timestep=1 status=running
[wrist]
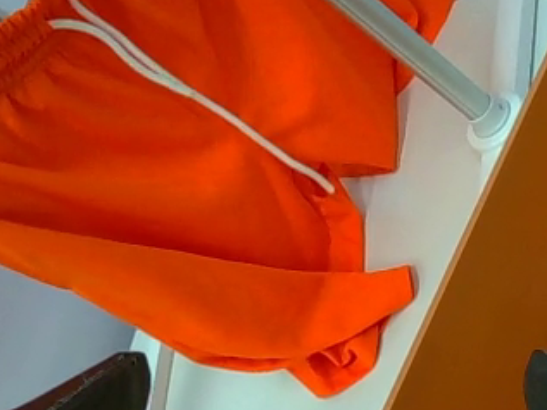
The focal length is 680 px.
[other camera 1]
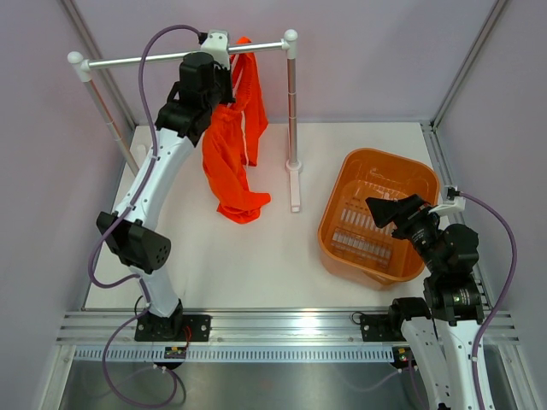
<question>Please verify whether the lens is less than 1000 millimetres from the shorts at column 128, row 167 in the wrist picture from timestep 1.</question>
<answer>yes</answer>
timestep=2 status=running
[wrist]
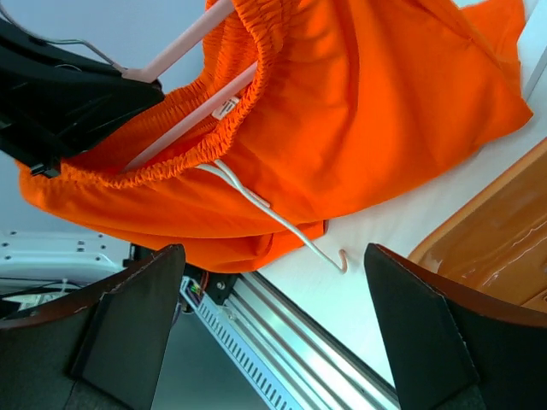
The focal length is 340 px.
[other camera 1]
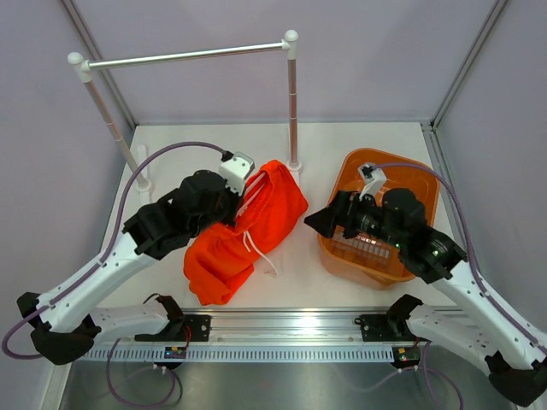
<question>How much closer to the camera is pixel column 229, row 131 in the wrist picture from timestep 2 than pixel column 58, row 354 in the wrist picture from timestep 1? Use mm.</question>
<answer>672 millimetres</answer>
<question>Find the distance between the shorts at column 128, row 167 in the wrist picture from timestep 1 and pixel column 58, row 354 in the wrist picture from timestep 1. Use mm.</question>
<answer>503 millimetres</answer>
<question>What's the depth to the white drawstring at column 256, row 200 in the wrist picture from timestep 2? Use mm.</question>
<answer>332 millimetres</answer>
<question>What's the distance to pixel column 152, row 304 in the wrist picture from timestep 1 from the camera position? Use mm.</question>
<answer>506 millimetres</answer>
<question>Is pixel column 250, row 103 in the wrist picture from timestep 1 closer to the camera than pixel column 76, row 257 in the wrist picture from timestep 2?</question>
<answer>no</answer>
